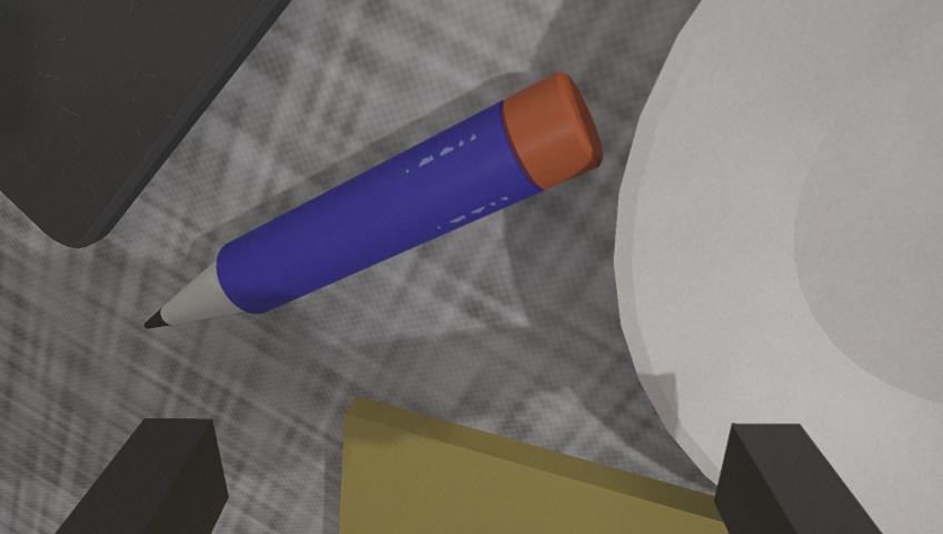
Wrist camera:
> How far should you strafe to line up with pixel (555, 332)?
0.019 m to the right.
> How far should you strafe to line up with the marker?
0.013 m to the left.
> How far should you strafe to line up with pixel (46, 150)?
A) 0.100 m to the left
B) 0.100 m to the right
A)
